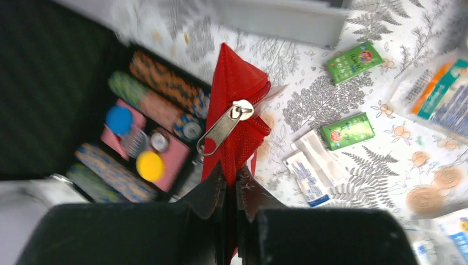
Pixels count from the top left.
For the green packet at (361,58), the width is 33 millimetres.
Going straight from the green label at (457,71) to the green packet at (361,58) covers 118 millimetres.
